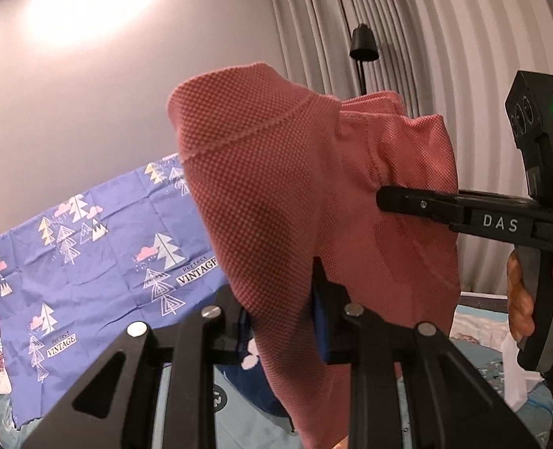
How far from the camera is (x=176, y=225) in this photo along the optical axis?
871mm

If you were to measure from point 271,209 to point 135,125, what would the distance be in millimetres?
1147

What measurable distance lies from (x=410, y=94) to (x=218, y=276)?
1030 mm

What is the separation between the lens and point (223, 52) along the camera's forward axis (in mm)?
1054

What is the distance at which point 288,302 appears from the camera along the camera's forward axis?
0.086m

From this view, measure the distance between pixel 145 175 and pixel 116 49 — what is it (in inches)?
25.68

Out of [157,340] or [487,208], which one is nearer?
[157,340]

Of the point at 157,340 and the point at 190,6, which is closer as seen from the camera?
the point at 157,340

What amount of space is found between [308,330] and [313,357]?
1.7 cm

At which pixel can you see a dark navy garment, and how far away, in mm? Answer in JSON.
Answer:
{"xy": [252, 382], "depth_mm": 333}

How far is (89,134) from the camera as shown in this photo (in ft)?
2.593

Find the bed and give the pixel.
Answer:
(252, 442)

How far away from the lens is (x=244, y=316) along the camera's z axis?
8.2 cm

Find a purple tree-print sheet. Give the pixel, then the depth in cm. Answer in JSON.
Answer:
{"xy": [92, 263], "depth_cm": 69.0}

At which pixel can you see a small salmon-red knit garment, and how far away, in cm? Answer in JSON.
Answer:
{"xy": [291, 208], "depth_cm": 7.9}

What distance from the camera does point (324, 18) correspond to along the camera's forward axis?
930mm

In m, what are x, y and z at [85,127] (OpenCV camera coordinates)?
(-0.848, -0.404, 0.770)

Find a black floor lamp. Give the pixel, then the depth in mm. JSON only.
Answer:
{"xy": [364, 45], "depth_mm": 714}

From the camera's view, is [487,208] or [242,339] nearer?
[242,339]

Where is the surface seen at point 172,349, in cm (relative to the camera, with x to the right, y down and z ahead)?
(-3.3, 4.0, 6.5)

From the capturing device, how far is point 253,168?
70mm

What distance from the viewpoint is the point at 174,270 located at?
0.756 m
